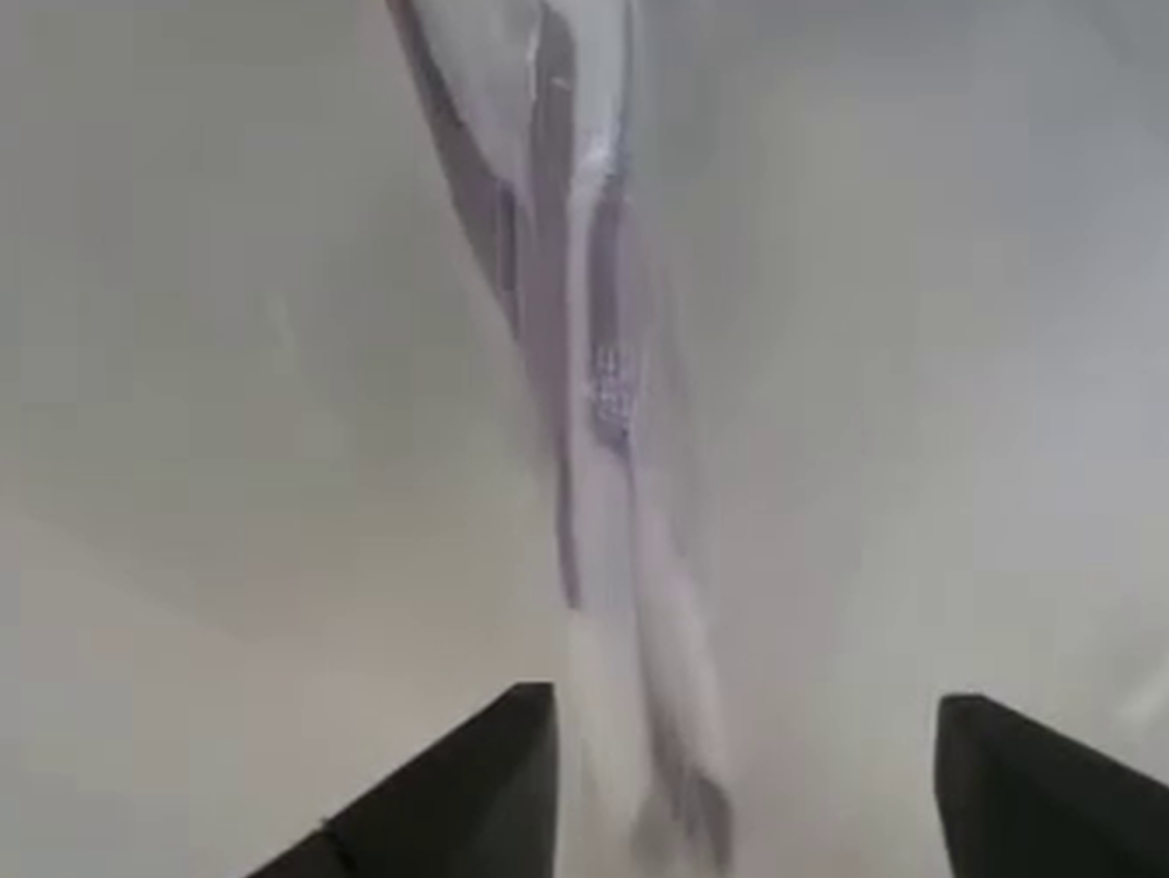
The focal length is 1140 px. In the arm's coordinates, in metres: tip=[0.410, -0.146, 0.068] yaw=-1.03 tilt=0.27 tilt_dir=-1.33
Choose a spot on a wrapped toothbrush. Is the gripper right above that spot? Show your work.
Wrapped toothbrush: pixel (582, 355)
Going straight down, the gripper lands at: (644, 557)
Error right in the image ≈ -0.007 m
Error up in the image ≈ 0.027 m
Image right, in the arm's axes = (cos(yaw), sin(yaw)) = (cos(-1.03), sin(-1.03)) = (0.515, -0.857)
Image up, in the arm's axes = (-sin(yaw), cos(yaw)) = (0.857, 0.515)
Move = error right × image right + error up × image up = -0.007 × (0.515, -0.857) + 0.027 × (0.857, 0.515) = (0.020, 0.020) m
New position = tip + move = (0.410, -0.146) + (0.020, 0.020) = (0.430, -0.126) m
Length of the move = √(0.020² + 0.020²) = 0.028 m
Lined up (within 0.02 m)? 0.028 ≥ 0.02, so no
